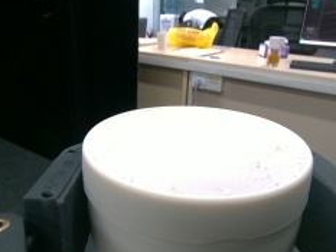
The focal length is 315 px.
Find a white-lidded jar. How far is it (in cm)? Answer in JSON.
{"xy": [197, 199], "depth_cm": 5.8}
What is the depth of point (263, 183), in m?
0.063
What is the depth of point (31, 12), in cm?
128.5
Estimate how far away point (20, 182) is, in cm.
31.7
